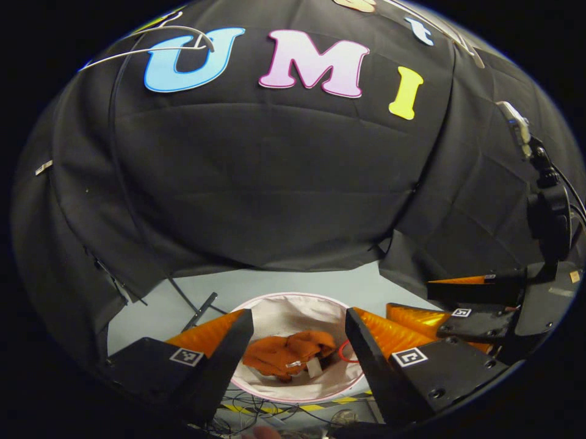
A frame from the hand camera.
At what distance from the camera does the point at x=174, y=197 appear?
A: 22.9 centimetres B: 58.2 centimetres C: 14.4 centimetres D: 36.5 centimetres
=> B
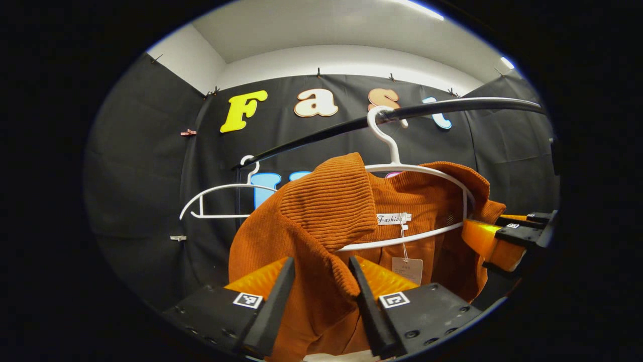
At what distance from the camera does the point at x=382, y=183 appear?
A: 5.4 centimetres B: 13.4 centimetres C: 21.1 centimetres D: 8.5 centimetres
=> C
